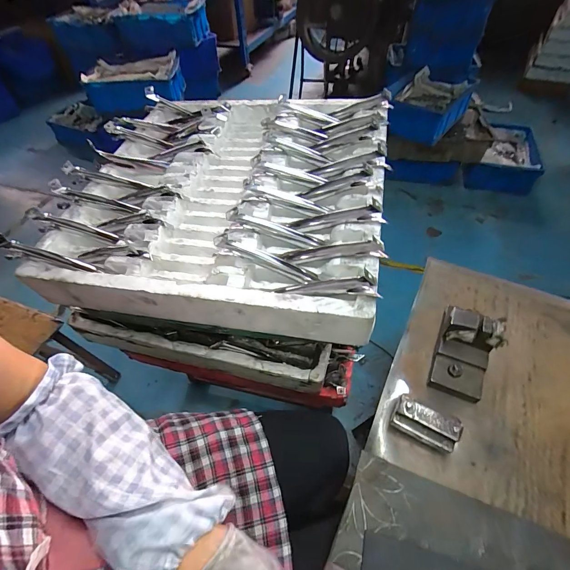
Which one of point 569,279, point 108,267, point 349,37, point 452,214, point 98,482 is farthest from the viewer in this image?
point 349,37

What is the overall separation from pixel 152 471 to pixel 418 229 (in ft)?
5.180

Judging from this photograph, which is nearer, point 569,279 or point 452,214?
point 569,279

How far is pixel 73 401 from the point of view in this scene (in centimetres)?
33.0

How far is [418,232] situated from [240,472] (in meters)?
1.473

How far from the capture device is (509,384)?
435 millimetres

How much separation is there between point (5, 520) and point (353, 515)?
1.052 ft

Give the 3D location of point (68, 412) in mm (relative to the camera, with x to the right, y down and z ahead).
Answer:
(-217, 128, 324)

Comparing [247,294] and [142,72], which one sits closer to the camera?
[247,294]

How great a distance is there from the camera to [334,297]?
416 millimetres

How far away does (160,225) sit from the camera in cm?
53.3

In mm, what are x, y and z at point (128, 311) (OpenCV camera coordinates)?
(-251, 43, 518)

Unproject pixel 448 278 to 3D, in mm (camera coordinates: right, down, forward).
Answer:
(275, -11, 541)

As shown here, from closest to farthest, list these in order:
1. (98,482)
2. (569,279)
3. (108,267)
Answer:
(98,482) < (108,267) < (569,279)

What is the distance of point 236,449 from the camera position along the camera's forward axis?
461 millimetres

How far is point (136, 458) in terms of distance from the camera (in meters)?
0.332

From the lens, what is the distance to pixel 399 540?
1.137ft

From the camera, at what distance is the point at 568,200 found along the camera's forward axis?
1.756 metres

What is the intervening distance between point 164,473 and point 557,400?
19.55 inches

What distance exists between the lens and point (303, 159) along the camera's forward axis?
61.9 centimetres

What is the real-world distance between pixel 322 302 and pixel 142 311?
290 millimetres

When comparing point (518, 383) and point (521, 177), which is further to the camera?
point (521, 177)

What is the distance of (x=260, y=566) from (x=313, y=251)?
356 millimetres
